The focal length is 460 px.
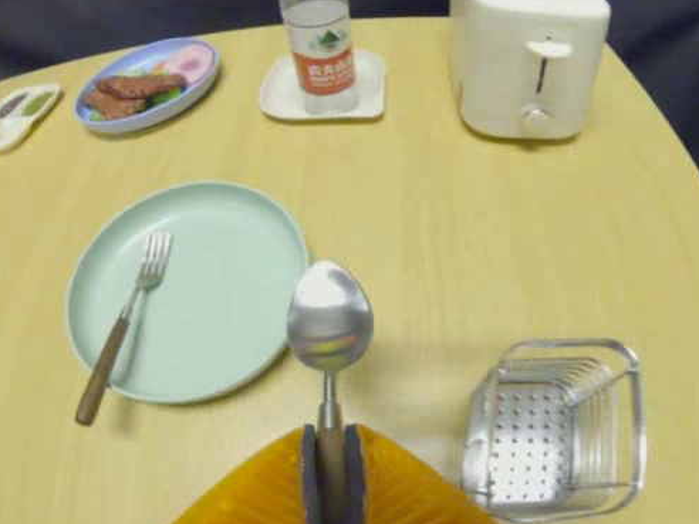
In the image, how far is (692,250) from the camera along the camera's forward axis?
1.080 ft

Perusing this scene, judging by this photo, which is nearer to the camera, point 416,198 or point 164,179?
point 416,198

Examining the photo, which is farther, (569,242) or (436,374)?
(569,242)

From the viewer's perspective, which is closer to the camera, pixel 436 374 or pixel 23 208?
pixel 436 374

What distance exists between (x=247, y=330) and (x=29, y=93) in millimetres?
634

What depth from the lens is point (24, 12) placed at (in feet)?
1.925

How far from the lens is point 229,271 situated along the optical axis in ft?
1.190

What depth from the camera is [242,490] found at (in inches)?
3.91

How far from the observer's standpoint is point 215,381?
307 millimetres

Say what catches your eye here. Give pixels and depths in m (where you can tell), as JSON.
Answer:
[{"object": "pale green plate", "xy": [215, 337], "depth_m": 0.331}, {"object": "fork", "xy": [125, 323], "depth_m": 0.314}, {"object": "round wooden table", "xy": [442, 223], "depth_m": 0.378}, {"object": "wire cutlery holder", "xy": [556, 426]}, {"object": "water bottle", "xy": [317, 22]}, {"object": "white toaster", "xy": [527, 46], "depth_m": 0.307}]

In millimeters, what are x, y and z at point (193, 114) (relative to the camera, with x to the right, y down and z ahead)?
(-188, -202, 503)

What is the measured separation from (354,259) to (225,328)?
4.70 inches

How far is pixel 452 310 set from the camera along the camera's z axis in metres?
0.332

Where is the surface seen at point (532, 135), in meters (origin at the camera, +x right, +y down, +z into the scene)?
(0.177, -0.137, 0.401)

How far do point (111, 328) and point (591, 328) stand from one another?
1.232 feet

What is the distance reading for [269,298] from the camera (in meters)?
0.344

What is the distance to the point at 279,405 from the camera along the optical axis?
300mm

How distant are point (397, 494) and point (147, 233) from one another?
0.360 m
